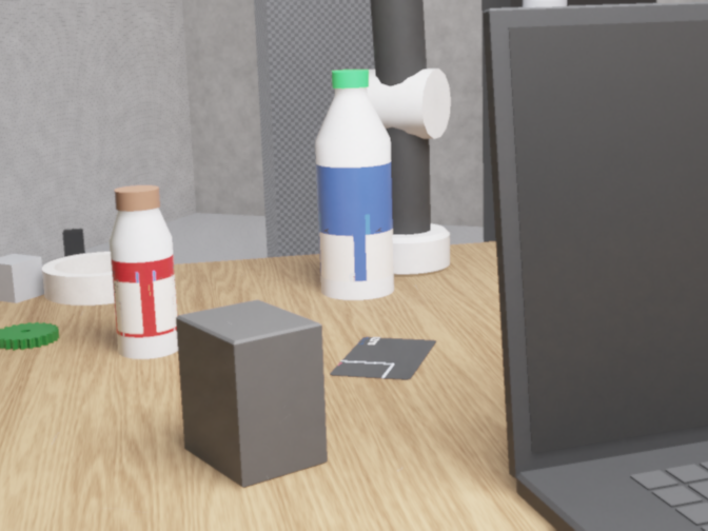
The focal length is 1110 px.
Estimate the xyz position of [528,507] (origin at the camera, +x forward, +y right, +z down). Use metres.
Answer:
(0.518, 0.082, 0.113)

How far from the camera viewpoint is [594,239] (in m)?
0.529

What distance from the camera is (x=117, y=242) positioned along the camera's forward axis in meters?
0.750

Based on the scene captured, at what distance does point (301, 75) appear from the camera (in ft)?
8.482

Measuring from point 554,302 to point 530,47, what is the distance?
0.120 m

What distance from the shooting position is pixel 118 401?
0.680m

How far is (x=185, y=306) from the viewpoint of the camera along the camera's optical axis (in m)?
0.899

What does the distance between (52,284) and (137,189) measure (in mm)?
205

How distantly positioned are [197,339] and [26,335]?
0.936 feet

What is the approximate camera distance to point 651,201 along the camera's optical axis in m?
0.536

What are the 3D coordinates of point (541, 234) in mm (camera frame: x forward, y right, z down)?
(521, 88, -15)

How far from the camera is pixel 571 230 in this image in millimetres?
525

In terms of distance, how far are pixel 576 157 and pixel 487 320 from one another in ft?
1.044

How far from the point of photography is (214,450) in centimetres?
56.9
